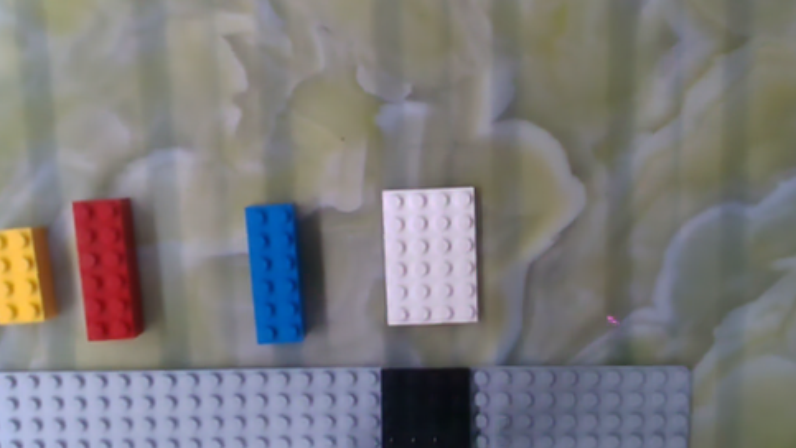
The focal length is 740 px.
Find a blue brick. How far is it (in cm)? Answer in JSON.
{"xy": [271, 218], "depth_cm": 25.2}
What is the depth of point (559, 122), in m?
0.260
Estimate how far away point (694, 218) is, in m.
0.265
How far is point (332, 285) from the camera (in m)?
0.265
